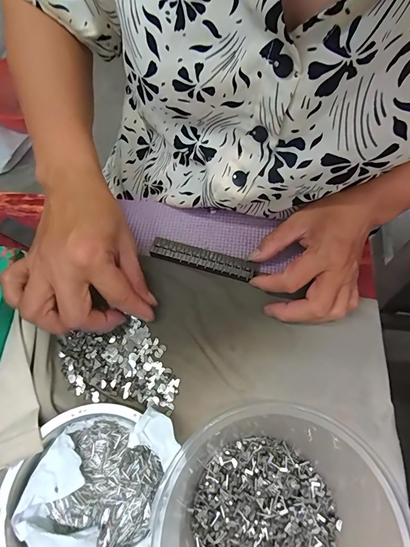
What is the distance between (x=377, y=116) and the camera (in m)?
0.203

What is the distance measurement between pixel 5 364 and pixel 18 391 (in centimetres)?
2.4

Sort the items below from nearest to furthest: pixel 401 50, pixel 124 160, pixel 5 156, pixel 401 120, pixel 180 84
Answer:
pixel 401 50, pixel 401 120, pixel 180 84, pixel 124 160, pixel 5 156

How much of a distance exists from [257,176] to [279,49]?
8.7 cm

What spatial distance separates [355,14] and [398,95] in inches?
1.93

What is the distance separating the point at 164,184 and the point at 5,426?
254mm

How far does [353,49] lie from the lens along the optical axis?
0.178 meters

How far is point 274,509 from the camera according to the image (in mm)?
232

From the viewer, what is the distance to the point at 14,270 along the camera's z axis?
0.794ft

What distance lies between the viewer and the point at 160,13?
212 millimetres

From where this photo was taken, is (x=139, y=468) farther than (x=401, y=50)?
Yes

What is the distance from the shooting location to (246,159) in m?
0.266

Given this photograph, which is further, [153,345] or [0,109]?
[0,109]

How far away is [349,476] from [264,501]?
64 millimetres

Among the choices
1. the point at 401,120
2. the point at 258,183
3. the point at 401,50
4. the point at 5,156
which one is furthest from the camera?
the point at 5,156

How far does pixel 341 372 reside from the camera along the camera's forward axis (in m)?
0.282

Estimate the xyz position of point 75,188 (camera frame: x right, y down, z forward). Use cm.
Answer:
(-9.7, -6.4, 25.3)

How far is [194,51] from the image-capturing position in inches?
8.59

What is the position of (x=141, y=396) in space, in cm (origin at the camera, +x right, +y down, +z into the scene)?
(-5.1, 9.9, 27.2)

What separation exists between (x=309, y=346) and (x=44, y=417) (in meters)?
0.217

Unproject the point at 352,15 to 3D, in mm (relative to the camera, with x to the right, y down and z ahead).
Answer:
(77, -136, 178)

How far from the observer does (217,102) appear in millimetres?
235

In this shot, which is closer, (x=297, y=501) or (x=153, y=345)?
(x=297, y=501)
